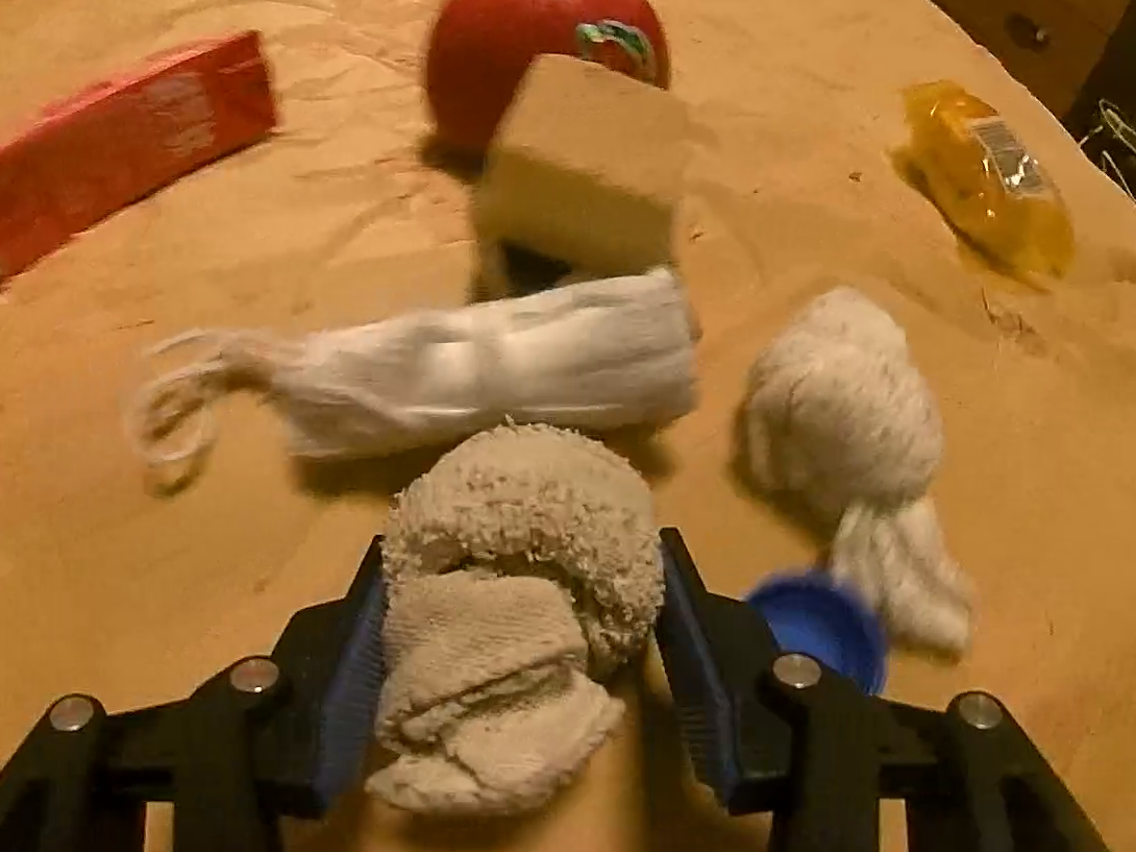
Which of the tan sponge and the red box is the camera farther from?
the red box

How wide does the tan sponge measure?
3.9 centimetres

